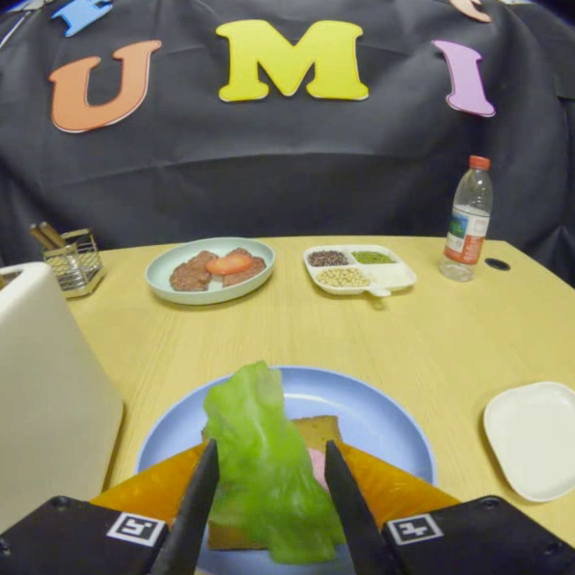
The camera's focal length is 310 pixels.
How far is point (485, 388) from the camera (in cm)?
26.2
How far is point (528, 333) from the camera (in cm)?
33.8
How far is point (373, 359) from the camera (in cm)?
31.5
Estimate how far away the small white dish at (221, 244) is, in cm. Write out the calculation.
True span ≈ 20.9 cm
Edges: (147, 280), (274, 261)
Apparent span = √((274 − 147)² + (280 − 261)²) = 128 px
Depth = focal length × true span / apparent span = 310 × 20.9 / 128 = 50.6 cm
